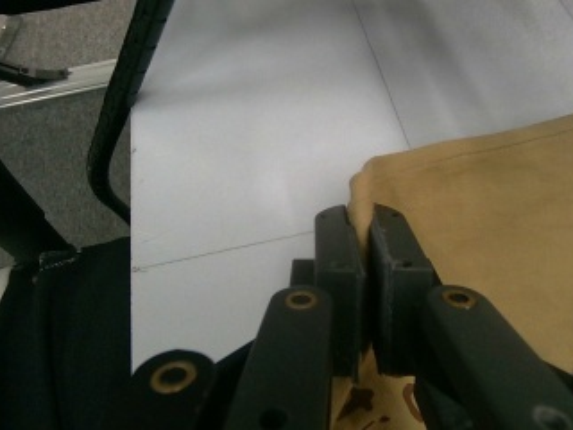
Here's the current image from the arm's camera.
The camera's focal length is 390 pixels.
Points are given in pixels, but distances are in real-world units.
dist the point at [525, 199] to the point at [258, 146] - 0.098 m.
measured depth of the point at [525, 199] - 0.121 m.
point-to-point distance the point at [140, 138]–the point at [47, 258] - 0.159 m.
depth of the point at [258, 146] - 0.155 m.
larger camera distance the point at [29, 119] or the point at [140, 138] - The point at [29, 119].
